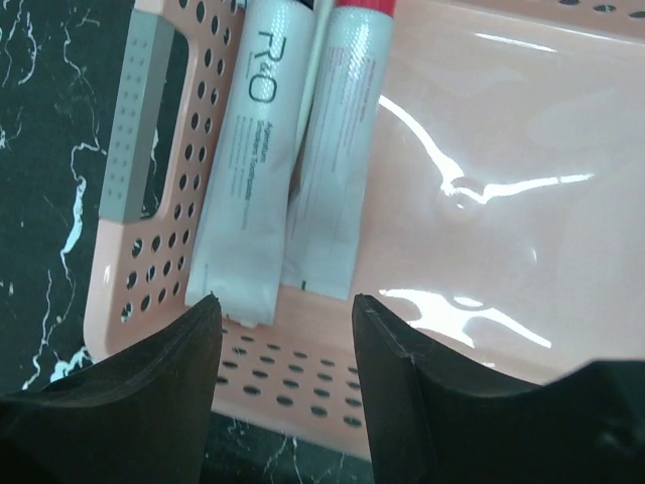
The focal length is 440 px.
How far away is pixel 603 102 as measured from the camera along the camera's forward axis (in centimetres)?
22.1

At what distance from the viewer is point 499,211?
0.232m

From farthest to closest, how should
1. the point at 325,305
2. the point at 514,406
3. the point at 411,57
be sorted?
1. the point at 325,305
2. the point at 411,57
3. the point at 514,406

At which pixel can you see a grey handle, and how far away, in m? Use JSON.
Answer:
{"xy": [136, 121], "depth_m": 0.161}

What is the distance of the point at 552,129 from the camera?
225 mm

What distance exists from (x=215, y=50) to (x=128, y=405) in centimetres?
18.5

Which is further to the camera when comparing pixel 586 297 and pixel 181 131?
pixel 586 297

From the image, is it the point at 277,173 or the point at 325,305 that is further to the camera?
the point at 325,305

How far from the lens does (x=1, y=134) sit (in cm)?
25.2

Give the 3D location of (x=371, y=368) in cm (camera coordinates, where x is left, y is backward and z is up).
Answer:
(-1.2, -11.4, -3.3)

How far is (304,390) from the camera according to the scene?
196mm

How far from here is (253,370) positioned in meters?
0.201

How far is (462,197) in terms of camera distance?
0.763ft

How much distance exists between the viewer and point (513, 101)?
0.736ft

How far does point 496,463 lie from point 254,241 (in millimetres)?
173

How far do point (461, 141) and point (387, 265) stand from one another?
0.244 feet

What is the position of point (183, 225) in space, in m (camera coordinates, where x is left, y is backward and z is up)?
(0.072, -0.221, 0.009)

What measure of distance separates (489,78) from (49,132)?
0.248m
